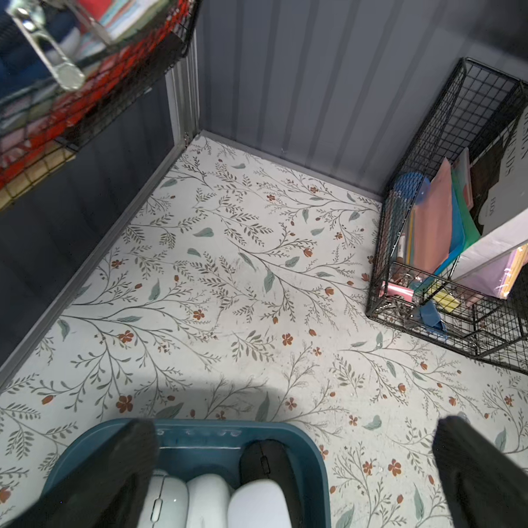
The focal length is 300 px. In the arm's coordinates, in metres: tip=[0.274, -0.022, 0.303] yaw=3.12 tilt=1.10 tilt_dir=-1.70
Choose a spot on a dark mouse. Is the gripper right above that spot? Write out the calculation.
Dark mouse: pixel (264, 457)
Going straight down, the gripper lands at: (238, 472)
Error right in the picture ≈ 0.025 m
Error up in the picture ≈ 0.012 m
Picture right, in the arm's axes = (cos(yaw), sin(yaw)) = (cos(3.12), sin(3.12)) = (-1.000, 0.022)
Picture up, in the arm's axes = (-sin(yaw), cos(yaw)) = (-0.022, -1.000)
Move = error right × picture right + error up × picture up = 0.025 × (-1.000, 0.022) + 0.012 × (-0.022, -1.000) = (-0.025, -0.011) m
Target = tip + move = (0.274, -0.022) + (-0.025, -0.011) = (0.249, -0.033) m
Distance to move = √((-0.025)² + (-0.011)²) = 0.027 m
Lined up (within 0.02 m)? 0.027 ≥ 0.02, so no
